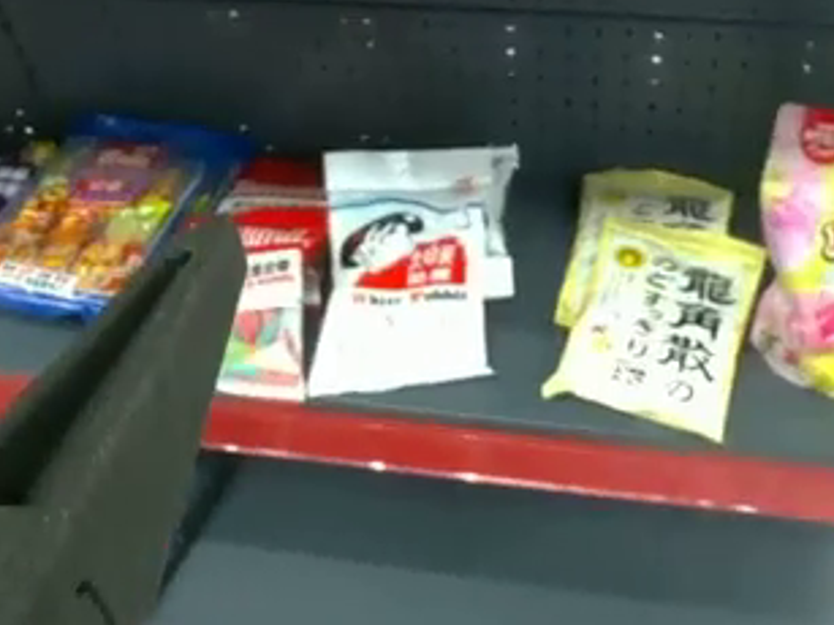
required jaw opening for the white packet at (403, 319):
11.7 cm
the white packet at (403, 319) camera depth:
69.7 cm
